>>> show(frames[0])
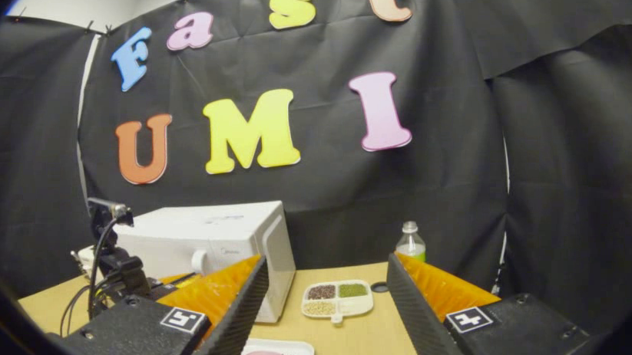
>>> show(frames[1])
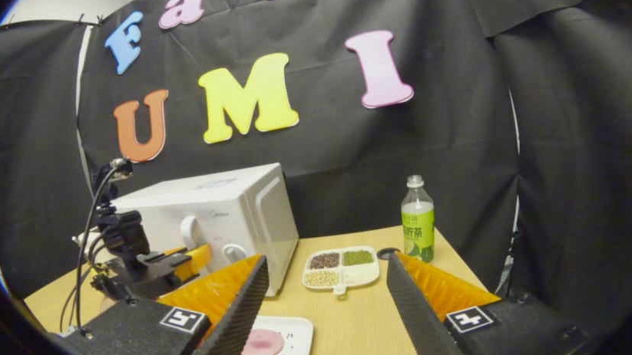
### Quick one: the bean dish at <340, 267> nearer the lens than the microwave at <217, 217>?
No.

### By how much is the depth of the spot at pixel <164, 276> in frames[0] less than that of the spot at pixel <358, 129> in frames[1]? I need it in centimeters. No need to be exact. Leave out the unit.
27

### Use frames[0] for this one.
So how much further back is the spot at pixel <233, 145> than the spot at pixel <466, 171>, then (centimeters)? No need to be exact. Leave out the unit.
12

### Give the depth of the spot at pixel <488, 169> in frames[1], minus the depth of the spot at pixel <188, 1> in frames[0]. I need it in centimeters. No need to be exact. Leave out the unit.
-14

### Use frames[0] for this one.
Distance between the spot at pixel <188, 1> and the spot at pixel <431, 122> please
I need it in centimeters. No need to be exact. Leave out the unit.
129

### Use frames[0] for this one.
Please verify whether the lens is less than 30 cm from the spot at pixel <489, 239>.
No.

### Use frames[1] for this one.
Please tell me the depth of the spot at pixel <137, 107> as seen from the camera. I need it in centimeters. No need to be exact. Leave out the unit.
75

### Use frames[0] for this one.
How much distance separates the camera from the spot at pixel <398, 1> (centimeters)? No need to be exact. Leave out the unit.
72

